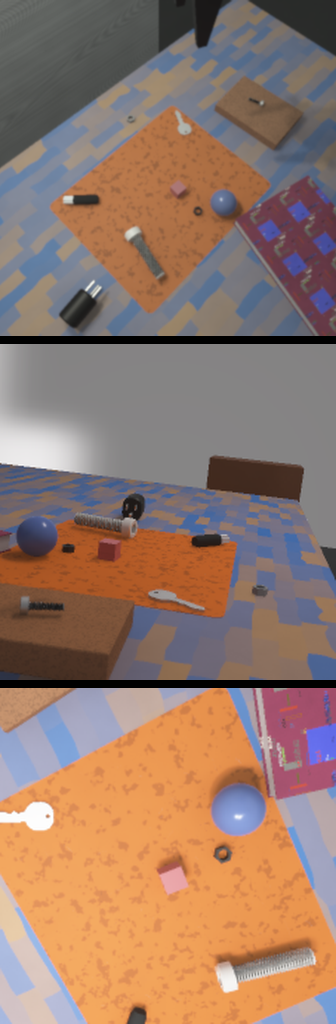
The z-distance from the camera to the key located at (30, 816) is 14.3 inches.
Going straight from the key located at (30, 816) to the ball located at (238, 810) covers 6.5 inches.
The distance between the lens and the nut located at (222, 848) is 15.4 inches.
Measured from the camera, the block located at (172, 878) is 14.9 inches away.
